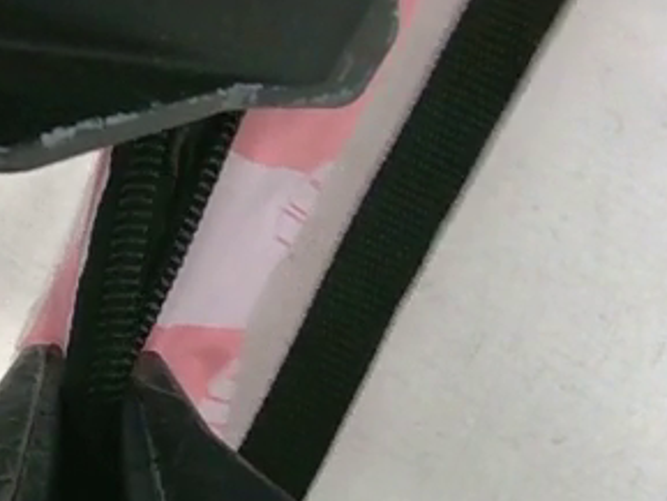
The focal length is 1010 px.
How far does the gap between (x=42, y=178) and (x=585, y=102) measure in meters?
0.165

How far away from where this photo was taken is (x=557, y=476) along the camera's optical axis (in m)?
0.318

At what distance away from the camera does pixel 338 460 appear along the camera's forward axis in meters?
0.309

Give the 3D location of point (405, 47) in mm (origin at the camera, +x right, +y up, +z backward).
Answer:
(20, 61, -313)

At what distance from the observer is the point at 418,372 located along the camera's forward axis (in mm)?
313

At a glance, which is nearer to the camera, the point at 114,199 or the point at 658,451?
the point at 114,199

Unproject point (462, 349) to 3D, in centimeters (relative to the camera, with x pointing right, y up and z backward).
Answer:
(3.7, -3.0, -31.5)

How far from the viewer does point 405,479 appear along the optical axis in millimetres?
311

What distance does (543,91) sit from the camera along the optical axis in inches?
12.66

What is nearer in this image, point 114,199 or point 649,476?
point 114,199

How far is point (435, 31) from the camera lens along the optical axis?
314mm

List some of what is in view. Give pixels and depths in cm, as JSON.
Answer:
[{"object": "black strap", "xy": [488, 68], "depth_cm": 31.6}]

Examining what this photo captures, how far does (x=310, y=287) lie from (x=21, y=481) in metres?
0.222

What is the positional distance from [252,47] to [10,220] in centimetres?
20.6

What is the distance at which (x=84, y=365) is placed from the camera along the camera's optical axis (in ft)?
0.396

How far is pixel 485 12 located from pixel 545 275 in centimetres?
8.1

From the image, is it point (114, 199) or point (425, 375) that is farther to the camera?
point (425, 375)

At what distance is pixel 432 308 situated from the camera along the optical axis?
315 mm
